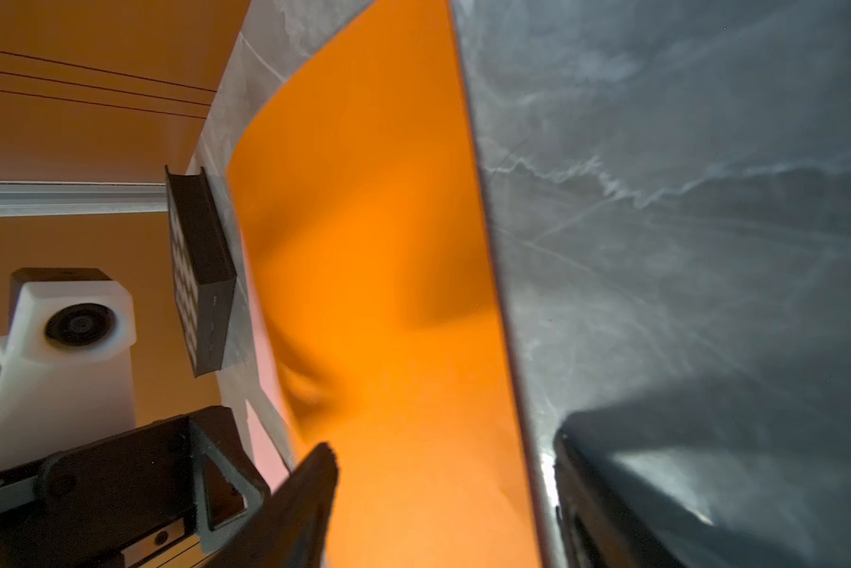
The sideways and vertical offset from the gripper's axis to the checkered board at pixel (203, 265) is 0.274 meters to the left and 0.061 meters down.
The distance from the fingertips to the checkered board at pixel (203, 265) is 0.383 meters.
